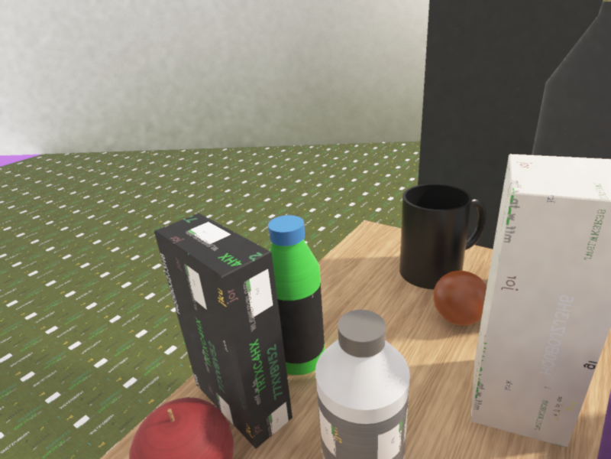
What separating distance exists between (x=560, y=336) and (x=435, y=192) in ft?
0.877

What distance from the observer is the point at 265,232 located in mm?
2404

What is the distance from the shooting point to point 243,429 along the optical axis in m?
0.337

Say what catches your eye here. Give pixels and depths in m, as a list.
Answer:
- mug (436, 232): 0.461 m
- ball (460, 297): 0.410 m
- bottle (297, 294): 0.352 m
- box (229, 322): 0.271 m

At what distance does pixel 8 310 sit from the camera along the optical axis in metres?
1.919

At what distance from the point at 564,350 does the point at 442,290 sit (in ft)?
0.492

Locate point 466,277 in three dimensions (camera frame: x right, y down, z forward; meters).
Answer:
(0.163, 0.048, 0.420)

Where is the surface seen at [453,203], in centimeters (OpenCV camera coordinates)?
(18.1, -3.2, 50.9)

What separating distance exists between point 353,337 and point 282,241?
0.114 metres

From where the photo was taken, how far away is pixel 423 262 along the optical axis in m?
0.485

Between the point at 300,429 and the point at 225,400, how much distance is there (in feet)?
0.219

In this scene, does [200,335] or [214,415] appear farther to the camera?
[200,335]

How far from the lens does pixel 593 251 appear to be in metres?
0.242

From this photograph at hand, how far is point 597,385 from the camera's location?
14.30 inches

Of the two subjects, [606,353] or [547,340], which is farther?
[606,353]

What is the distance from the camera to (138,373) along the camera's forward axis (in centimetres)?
151.9

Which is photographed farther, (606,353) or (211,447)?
(606,353)

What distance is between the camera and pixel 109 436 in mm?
1298
